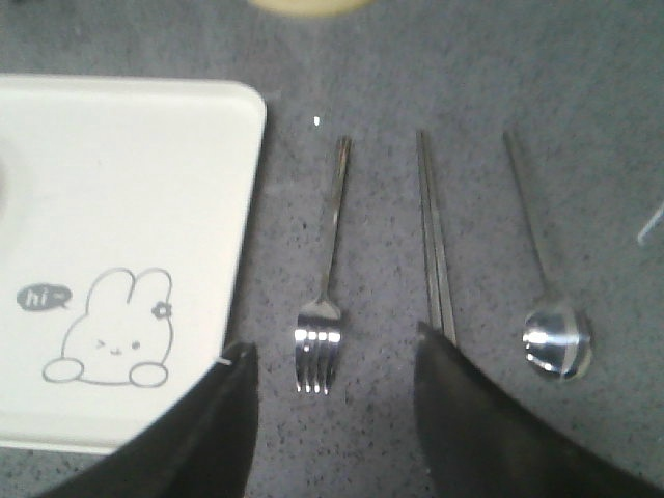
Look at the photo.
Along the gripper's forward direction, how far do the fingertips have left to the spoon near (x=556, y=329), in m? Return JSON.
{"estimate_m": 0.154}
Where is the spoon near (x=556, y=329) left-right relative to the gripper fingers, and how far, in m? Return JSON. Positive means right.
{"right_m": 0.123}
